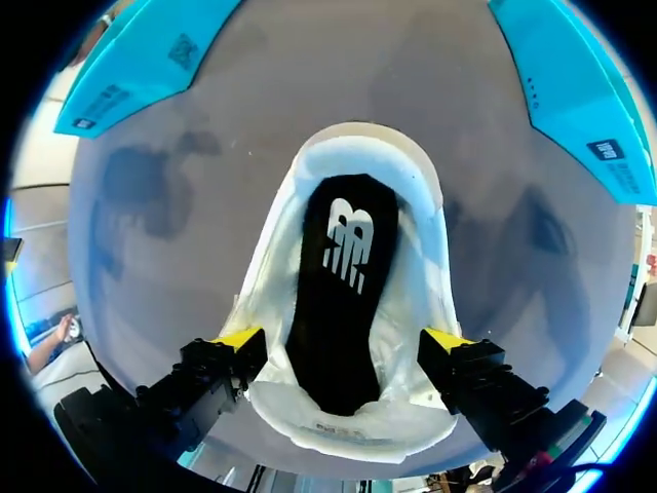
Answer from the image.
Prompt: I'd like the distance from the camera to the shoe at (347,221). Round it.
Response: 13 cm

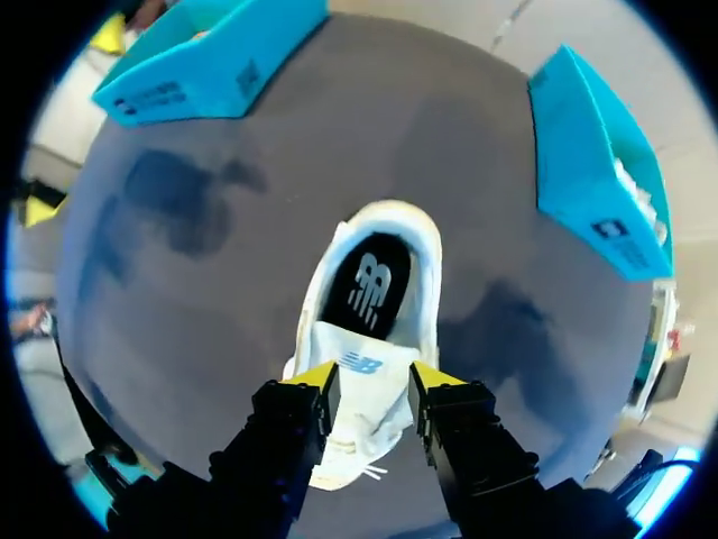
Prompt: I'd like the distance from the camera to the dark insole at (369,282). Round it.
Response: 19 cm

